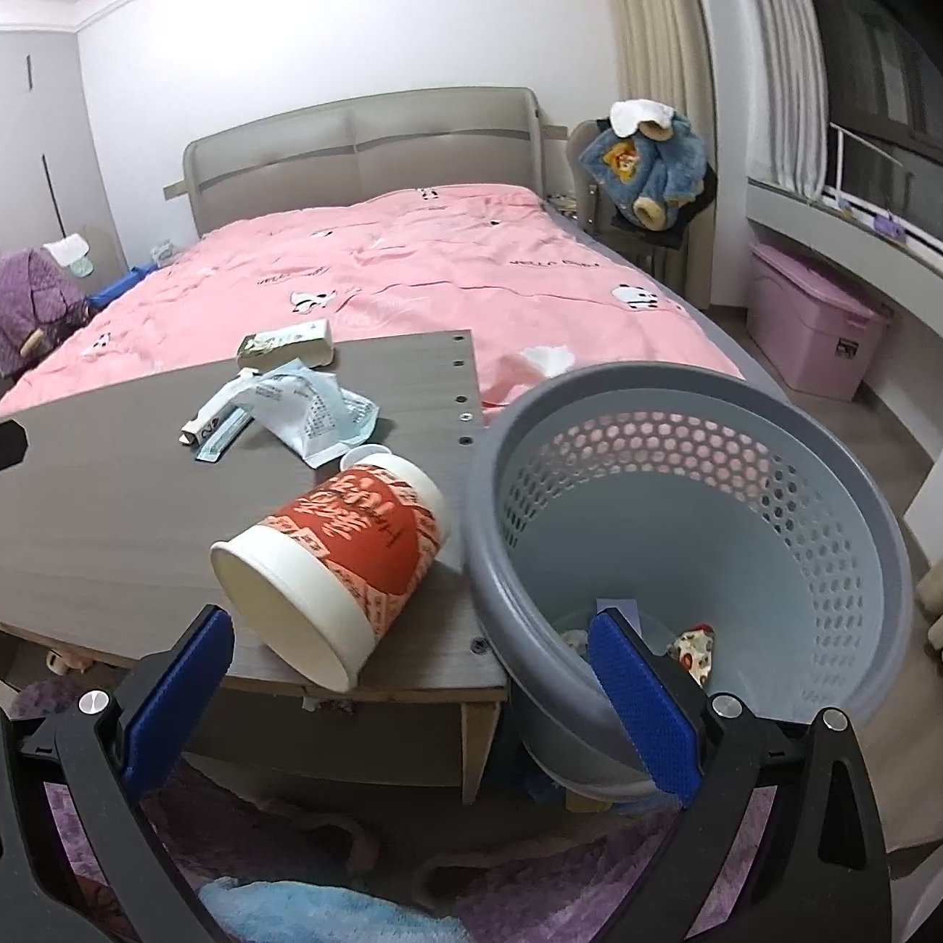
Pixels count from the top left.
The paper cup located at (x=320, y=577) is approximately 58 millimetres in width.
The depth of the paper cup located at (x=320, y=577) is 135 millimetres.
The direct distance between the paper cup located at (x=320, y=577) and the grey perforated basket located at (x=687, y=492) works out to 303 millimetres.
